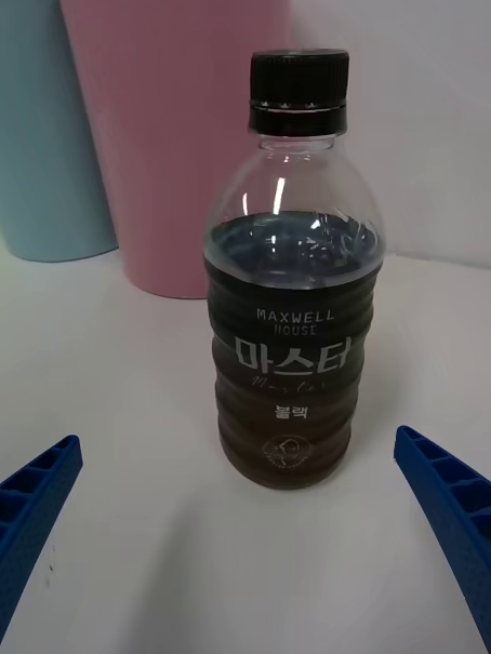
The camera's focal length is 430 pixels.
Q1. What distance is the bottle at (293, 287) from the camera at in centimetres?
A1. 14 centimeters.

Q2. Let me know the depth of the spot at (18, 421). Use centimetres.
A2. 25 centimeters.

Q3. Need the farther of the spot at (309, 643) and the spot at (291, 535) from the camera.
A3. The spot at (291, 535).

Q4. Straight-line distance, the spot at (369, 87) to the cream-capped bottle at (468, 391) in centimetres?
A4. Can't see any cream-capped bottle.

